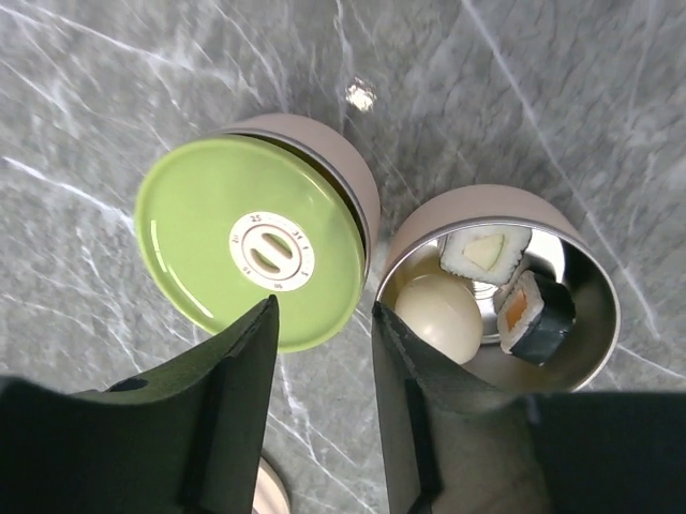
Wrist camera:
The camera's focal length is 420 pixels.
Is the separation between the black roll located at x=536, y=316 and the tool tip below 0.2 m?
yes
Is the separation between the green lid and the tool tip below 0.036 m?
no
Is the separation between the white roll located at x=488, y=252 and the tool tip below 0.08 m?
no
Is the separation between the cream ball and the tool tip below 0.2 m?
yes
